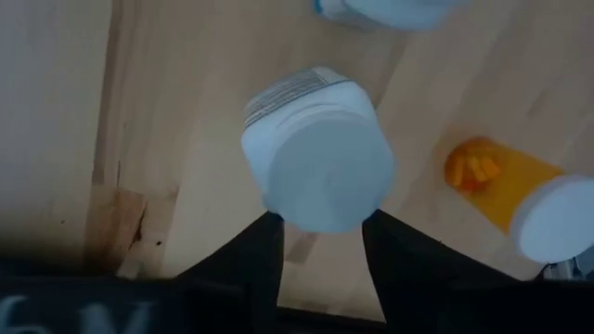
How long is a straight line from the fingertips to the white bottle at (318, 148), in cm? 3.2
